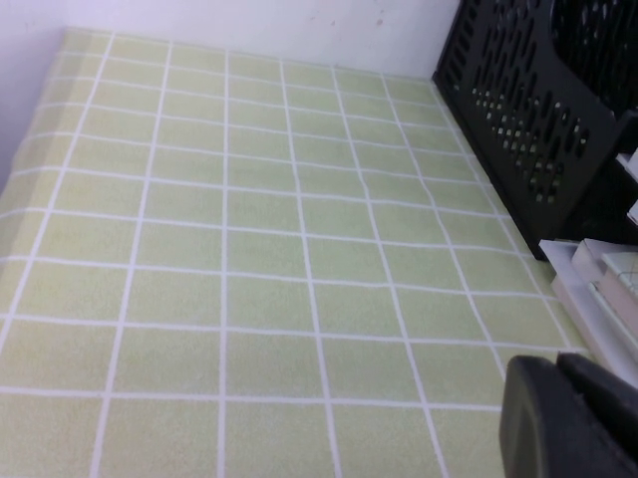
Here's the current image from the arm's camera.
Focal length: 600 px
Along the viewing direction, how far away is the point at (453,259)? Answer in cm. about 40.0 cm
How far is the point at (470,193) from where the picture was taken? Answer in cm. about 47.1 cm
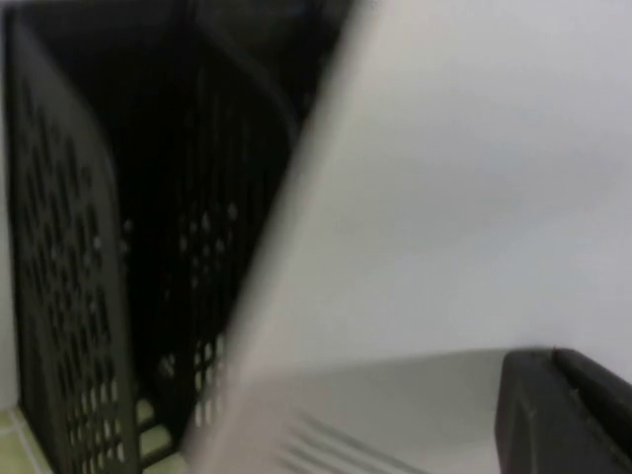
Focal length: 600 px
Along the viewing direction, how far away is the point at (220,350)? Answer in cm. about 38.3 cm
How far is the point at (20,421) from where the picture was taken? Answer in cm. about 44.3 cm
